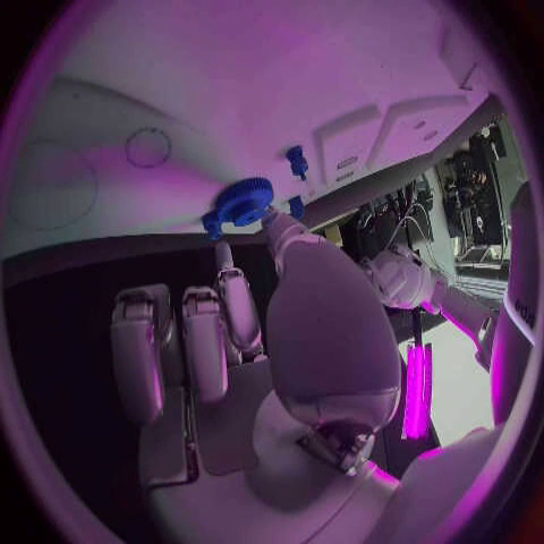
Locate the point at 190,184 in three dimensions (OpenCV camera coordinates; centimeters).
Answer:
(-5.7, -5.2, 9.9)

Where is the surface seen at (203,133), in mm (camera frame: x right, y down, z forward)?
(-34, -59, 65)

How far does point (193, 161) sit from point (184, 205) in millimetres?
49

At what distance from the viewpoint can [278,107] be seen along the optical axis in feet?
0.212

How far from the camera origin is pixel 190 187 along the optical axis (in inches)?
4.00

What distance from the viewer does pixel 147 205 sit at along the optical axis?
91mm

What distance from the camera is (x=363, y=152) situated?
0.413ft

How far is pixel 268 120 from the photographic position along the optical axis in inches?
2.84

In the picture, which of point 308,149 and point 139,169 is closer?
point 139,169

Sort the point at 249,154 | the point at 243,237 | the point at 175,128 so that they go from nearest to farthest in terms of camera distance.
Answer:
the point at 175,128, the point at 249,154, the point at 243,237

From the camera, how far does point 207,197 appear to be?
4.96 inches

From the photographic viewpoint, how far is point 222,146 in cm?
8.0

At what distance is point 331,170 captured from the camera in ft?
0.486

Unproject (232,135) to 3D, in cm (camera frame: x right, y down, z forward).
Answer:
(-2.0, -6.4, 7.5)

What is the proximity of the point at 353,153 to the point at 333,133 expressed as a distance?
0.051 m

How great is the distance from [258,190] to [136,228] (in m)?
0.116

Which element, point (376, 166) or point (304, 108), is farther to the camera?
point (376, 166)

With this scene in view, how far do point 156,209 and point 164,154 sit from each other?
0.171 ft

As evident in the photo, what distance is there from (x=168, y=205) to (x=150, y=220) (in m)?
0.023

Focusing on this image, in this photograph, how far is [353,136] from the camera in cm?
9.7

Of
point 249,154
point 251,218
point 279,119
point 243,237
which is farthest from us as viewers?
point 243,237

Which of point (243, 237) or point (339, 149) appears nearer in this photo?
point (339, 149)
